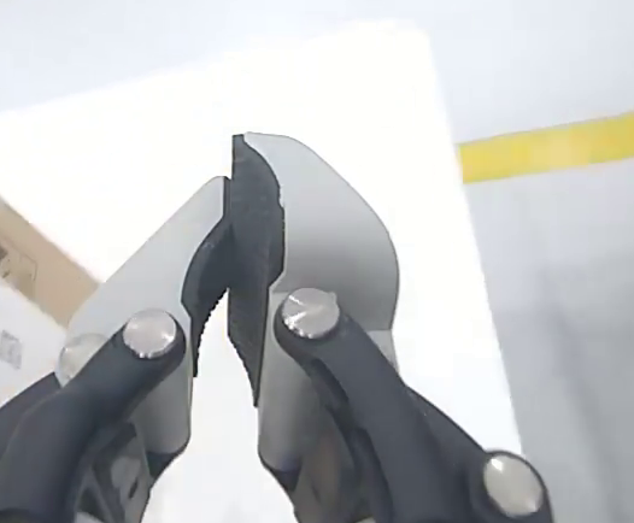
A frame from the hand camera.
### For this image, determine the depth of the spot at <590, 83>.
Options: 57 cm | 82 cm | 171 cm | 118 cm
118 cm

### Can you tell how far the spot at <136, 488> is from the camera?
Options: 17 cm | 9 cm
9 cm

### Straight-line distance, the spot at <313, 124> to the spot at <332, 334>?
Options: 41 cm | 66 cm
41 cm

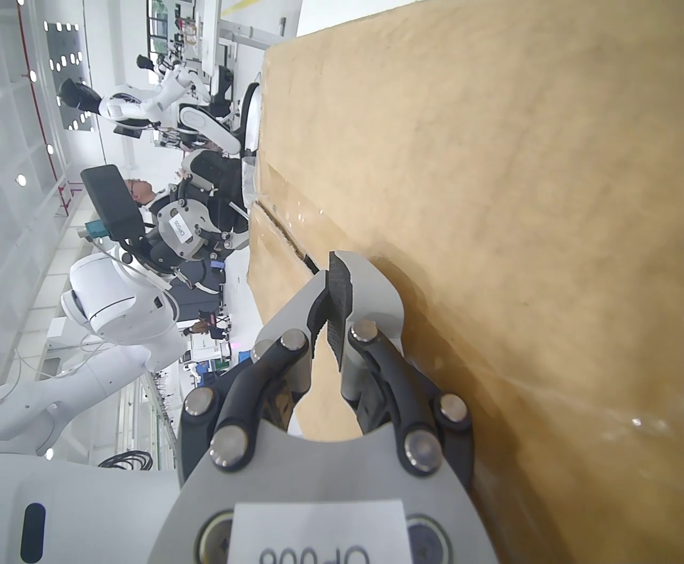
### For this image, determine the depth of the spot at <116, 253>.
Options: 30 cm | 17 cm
30 cm

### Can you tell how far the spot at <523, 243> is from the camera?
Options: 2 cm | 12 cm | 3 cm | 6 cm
6 cm

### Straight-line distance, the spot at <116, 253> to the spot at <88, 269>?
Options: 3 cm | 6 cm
6 cm

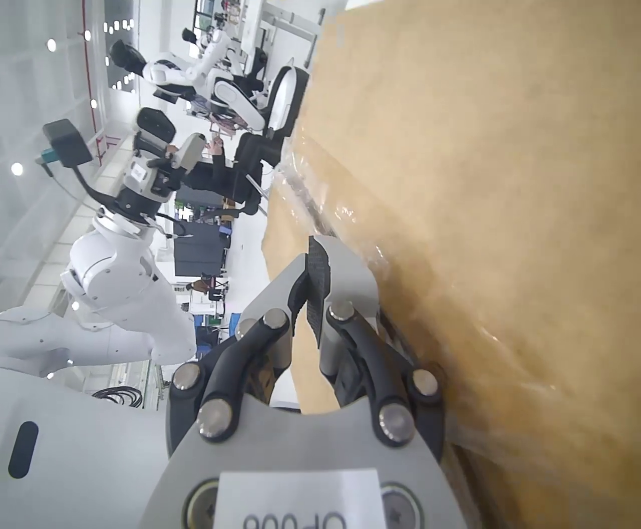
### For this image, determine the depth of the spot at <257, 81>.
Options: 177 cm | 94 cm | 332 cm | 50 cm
332 cm

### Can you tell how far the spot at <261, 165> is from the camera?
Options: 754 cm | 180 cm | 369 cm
180 cm

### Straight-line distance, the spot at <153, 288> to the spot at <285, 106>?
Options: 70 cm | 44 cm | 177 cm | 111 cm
177 cm

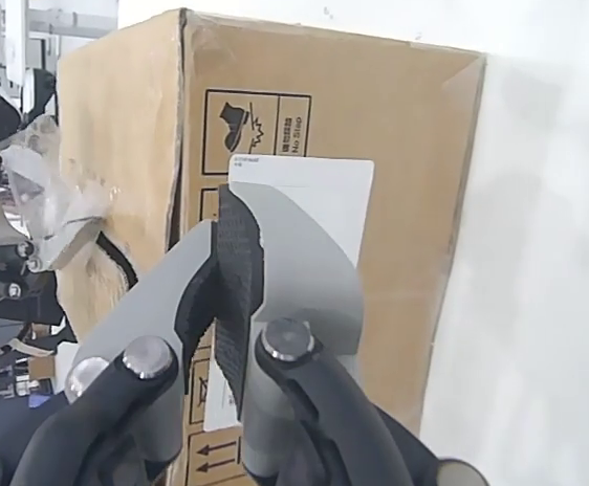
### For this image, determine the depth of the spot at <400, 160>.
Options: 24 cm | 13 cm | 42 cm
24 cm

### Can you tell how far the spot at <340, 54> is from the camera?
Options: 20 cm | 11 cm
20 cm

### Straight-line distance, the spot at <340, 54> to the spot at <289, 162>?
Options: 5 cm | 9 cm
5 cm

